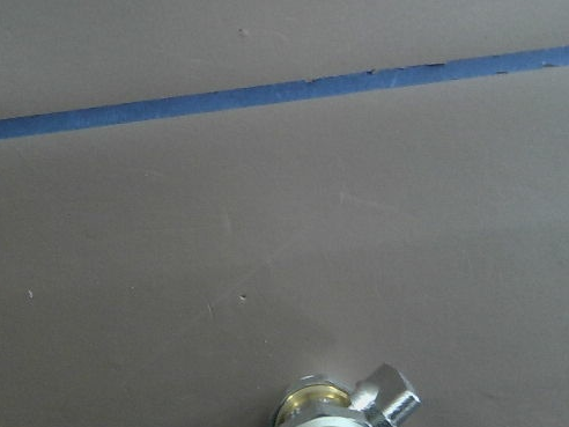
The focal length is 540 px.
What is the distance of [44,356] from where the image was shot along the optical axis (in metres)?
0.257

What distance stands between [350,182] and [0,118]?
17.5 centimetres

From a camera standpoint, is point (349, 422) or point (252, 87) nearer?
point (349, 422)

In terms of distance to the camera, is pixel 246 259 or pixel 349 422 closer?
pixel 349 422

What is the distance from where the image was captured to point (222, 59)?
0.886ft

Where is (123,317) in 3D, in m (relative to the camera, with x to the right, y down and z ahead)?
(-0.077, 0.050, 0.258)

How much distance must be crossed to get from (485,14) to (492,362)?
172mm

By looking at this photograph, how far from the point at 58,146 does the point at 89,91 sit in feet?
0.101

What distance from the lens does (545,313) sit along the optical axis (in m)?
0.256

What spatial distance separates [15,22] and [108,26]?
0.046 meters

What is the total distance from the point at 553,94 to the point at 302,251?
14.7 cm

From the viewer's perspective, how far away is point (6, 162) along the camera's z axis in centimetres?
26.6

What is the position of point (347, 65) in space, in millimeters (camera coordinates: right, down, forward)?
(31, -74, 269)

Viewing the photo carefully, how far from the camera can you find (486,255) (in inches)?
10.21

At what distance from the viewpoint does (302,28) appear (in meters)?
0.271

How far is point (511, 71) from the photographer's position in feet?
0.878

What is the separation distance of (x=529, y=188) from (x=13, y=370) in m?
0.264

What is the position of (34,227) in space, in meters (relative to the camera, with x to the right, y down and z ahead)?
(-0.121, 0.007, 0.263)

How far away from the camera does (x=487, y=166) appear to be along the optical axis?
10.37 inches

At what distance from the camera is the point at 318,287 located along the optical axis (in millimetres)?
259
